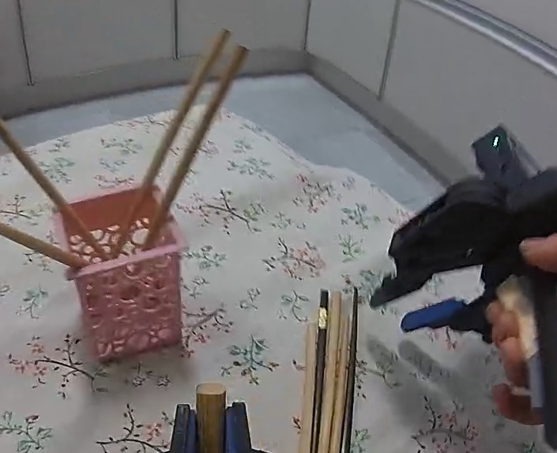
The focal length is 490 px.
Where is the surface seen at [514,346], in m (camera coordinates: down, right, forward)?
(0.055, 0.121, 0.220)

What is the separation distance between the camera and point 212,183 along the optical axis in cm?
50.5

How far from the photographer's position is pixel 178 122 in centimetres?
32.0

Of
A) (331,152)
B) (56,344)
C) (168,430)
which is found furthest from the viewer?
(331,152)

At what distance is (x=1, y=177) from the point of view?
48.5cm

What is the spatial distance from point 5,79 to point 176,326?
3.531 ft

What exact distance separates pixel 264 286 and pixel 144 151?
23.9cm

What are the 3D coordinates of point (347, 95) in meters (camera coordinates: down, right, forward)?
(-0.376, 0.200, 1.350)

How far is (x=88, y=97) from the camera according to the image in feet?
4.09

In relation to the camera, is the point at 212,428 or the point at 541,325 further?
the point at 541,325

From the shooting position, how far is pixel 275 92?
4.516 ft

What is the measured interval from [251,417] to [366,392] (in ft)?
0.28

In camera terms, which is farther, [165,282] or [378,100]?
[378,100]

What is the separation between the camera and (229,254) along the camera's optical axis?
437 mm

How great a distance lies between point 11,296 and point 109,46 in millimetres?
1003

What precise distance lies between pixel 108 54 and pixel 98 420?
1.13 metres

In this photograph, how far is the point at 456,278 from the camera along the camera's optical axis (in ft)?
1.46

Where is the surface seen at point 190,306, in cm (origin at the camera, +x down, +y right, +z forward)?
(6.4, -7.1, 38.6)

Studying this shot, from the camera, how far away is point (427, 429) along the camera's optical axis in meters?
0.32

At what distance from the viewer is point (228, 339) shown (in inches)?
14.32

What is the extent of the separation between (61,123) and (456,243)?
1.13m

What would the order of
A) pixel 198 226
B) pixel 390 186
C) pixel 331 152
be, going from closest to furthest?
pixel 198 226
pixel 390 186
pixel 331 152

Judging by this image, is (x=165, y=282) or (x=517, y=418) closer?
(x=517, y=418)
